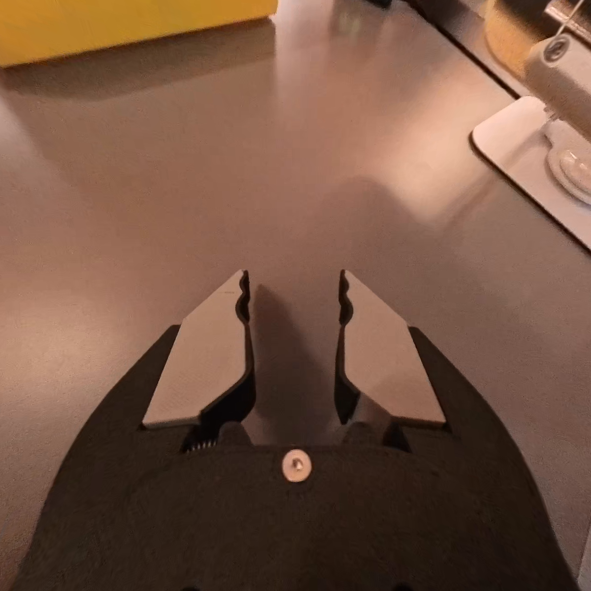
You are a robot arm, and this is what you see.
nearer to lens (the point at (535, 385) / the point at (351, 158)):
point at (535, 385)
nearer to lens (the point at (409, 81) / the point at (382, 437)):
point at (382, 437)
nearer to lens (the point at (525, 120) / the point at (465, 347)):
point at (465, 347)
the point at (80, 73) depth estimate (centimeters):
20.3
direct distance the point at (535, 385)–the point at (80, 73) (centimeters):
43.0
